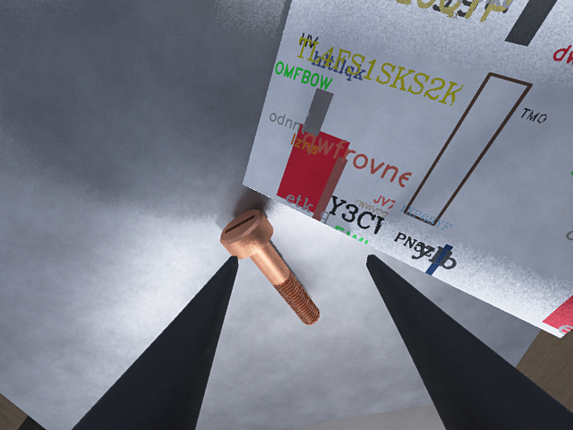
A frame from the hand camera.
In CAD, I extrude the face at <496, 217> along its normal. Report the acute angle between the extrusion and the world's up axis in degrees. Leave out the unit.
28
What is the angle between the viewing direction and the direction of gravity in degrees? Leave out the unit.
28
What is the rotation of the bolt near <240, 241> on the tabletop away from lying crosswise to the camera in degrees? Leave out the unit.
61
